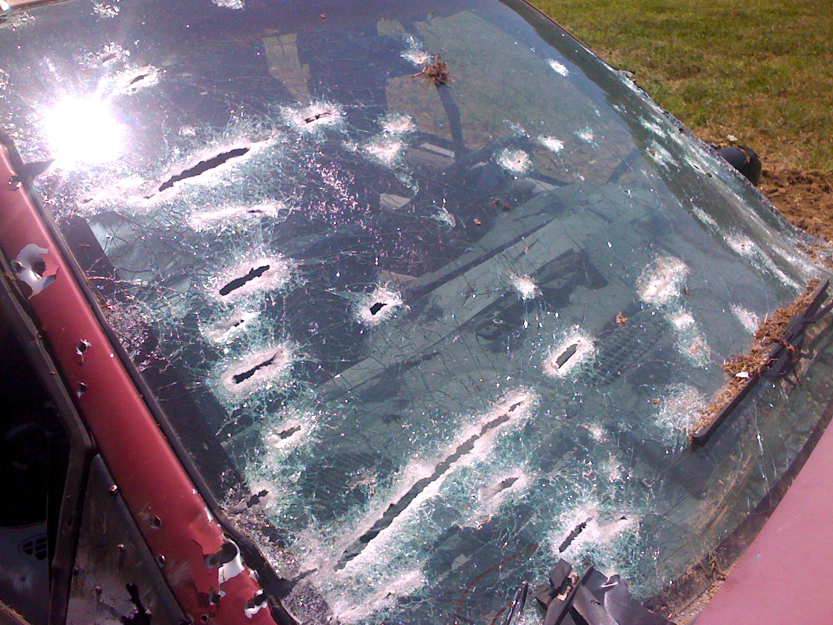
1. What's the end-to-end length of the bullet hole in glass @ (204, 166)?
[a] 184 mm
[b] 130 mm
[b] 130 mm
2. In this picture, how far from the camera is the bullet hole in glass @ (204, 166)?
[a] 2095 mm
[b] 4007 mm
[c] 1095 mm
[c] 1095 mm
